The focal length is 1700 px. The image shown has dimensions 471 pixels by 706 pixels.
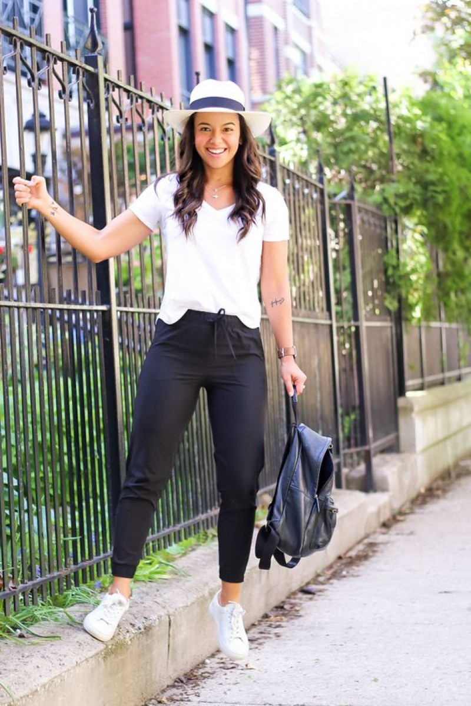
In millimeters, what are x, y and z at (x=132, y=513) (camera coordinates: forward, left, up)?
(5981, 362, -566)

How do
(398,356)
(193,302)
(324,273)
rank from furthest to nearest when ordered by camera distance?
(398,356) > (324,273) > (193,302)

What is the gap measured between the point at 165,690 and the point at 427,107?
11753 mm

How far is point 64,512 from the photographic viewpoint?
6429mm

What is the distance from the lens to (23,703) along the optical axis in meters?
4.87

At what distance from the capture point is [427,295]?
16.5 metres

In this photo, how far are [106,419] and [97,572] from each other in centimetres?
65

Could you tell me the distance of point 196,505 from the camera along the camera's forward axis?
8.47 m

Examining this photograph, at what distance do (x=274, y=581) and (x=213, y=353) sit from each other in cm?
283

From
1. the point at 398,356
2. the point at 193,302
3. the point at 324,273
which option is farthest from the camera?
the point at 398,356

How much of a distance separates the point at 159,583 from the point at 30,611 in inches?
50.2

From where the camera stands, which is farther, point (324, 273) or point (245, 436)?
point (324, 273)

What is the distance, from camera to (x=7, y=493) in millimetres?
6684

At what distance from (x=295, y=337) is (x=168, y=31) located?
2235 centimetres

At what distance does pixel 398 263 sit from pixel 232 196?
9.60 m

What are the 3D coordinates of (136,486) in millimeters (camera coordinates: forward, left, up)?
(6016, 352, -475)

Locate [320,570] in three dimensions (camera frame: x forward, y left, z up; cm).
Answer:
(1015, -51, -130)

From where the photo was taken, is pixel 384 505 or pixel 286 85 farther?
pixel 286 85

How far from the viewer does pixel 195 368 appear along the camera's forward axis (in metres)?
6.08

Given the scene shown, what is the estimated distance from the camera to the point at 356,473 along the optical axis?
1343 centimetres

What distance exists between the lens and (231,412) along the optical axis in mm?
6114

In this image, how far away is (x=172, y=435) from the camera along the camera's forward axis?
6.08 m
